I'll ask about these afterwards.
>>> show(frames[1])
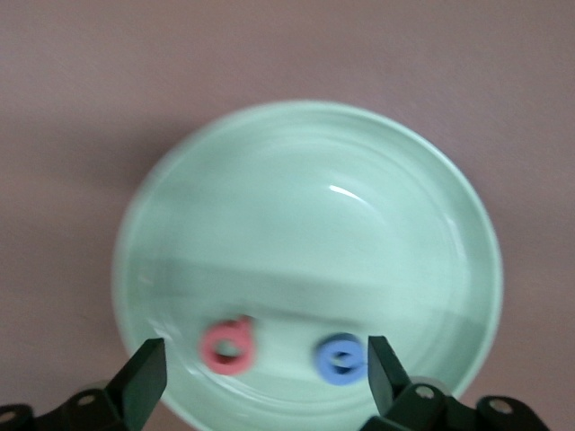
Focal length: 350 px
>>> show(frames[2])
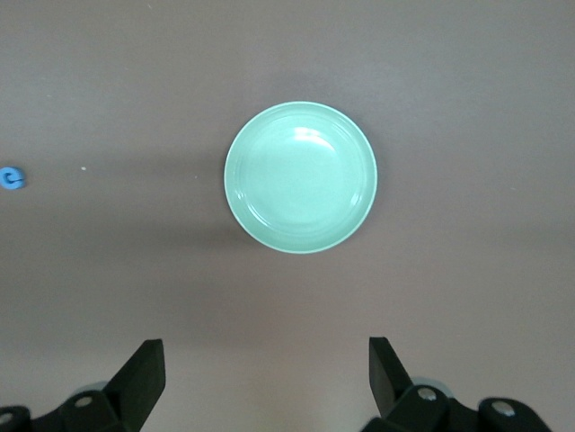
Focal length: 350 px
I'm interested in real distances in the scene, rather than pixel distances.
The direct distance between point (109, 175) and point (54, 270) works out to 18.0 centimeters.
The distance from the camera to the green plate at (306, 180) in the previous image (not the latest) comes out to 18.9 centimeters.
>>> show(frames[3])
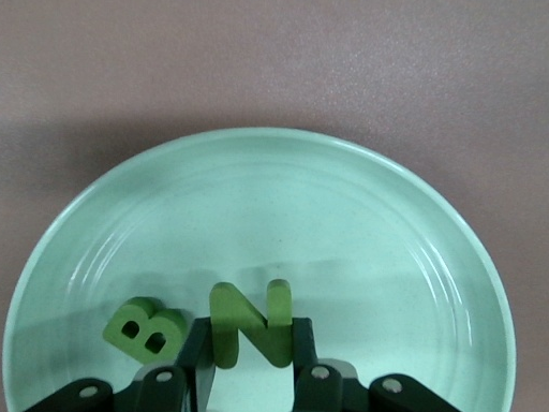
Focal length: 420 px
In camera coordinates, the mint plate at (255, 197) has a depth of 16.8 centimeters.
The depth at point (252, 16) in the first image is 17.8 centimeters.
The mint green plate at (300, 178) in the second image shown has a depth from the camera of 47.2 centimeters.
